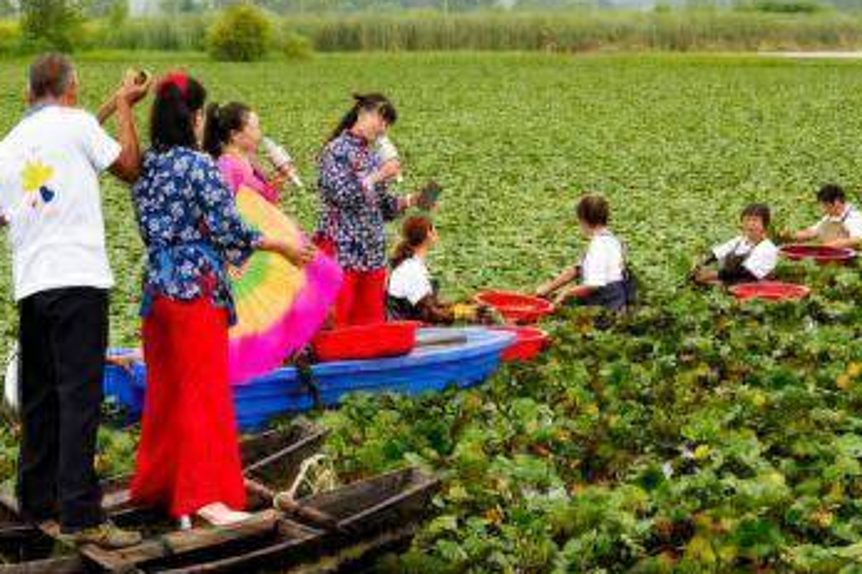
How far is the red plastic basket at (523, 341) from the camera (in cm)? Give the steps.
Opposite edges: (507, 345), (548, 345)
True size ≈ 25.6 cm
Size in pixels = 548 - 507 = 41 px
Focal length ≈ 1400 px
Distance = focal length * true size / size in pixels = 1400 * 25.6 / 41 = 874.1 cm
